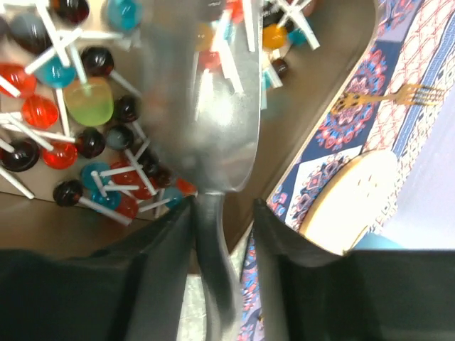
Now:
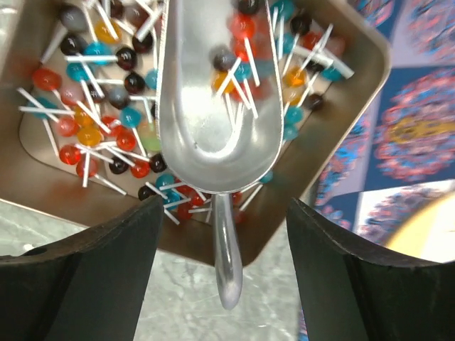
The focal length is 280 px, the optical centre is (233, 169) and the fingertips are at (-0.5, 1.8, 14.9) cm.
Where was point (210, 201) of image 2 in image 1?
[158, 191]
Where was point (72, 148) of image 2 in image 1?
out of view
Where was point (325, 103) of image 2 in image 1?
[289, 71]
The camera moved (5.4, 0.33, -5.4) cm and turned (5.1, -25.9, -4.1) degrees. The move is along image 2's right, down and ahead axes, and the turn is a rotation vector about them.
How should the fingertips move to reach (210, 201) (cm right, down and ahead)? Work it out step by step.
Same point in image 1: (158, 191)
Lens distortion: small
With the camera's turn undone = (158, 191) rotated by (-5.1, 25.9, 4.1) degrees = (285, 215)
Shift in x = 285 - 210 = 75 px
Pixels from centre = 285 - 233 = 52 px
Depth = (focal length · move right - pixels from centre · move ahead) / shift = (280 · 5.4 - 52 · (-5.4)) / 75 = (1512 - (-280.8)) / 75 = 1792.8 / 75 = 23.9 cm
Right of the camera = (x - centre x) · depth / focal length = (210 - 233) · 23.9 / 280 = -2.0 cm
Down from the camera = (y - centre y) · depth / focal length = (201 - 169) · 23.9 / 280 = 2.7 cm
From the fingertips = (right, down, depth) - fingertips = (-2.0, 2.7, 23.9) - (-0.5, 1.8, 14.9) = (-1.5, 0.9, 9.0) cm
If I closed now, would that point be between the fingertips? no
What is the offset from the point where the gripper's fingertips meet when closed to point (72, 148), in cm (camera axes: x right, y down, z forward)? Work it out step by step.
Same point in image 1: out of view, so can't triangulate
Depth ≈ 19.4 cm
Right of the camera = (x - centre x) · depth / focal length = (72 - 233) · 19.4 / 280 = -11.2 cm
Down from the camera = (y - centre y) · depth / focal length = (148 - 169) · 19.4 / 280 = -1.5 cm
From the fingertips = (right, down, depth) - fingertips = (-11.2, -1.5, 19.4) - (-0.5, 1.8, 14.9) = (-10.7, -3.3, 4.5) cm
If I closed now, would that point be between the fingertips? no
